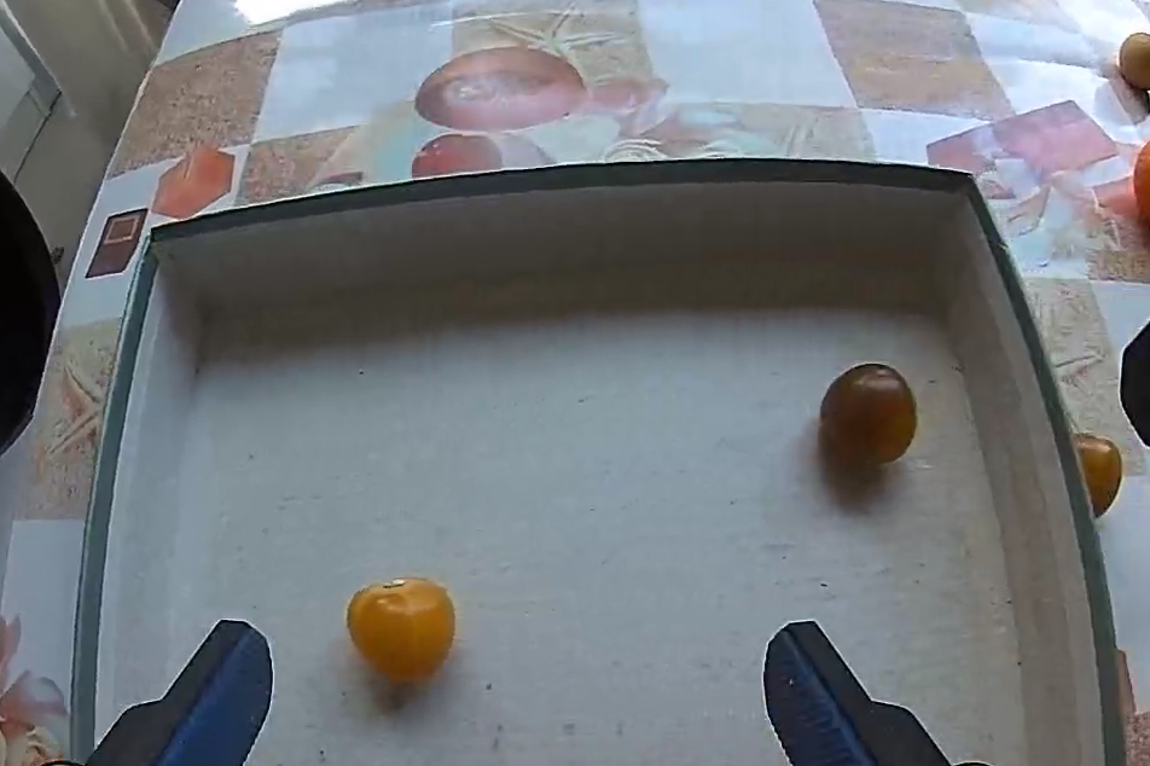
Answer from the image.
[request] Which way, up or down in the image, would the yellow tomato at pixel [401, 628] have to slide to end up at the dark brownish tomato at pixel [869, 415]?
[reply] Up
[request] Given the dark brownish tomato at pixel [869, 415], is the shallow white box at pixel [1002, 286] down or up from it in the picture?
[reply] Up
[request] In comparison with the shallow white box at pixel [1002, 286], is the yellow tomato at pixel [401, 628] positioned left or right in the photo?
[reply] Left
[request] Is the yellow tomato at pixel [401, 628] too wide to fit between the fingers when they open to 1 centimetre? Answer yes or no.
[reply] Yes
[request] Left or right: which way does the dark brownish tomato at pixel [869, 415] travel to reach the yellow tomato at pixel [401, 628] in this shot?
[reply] Left
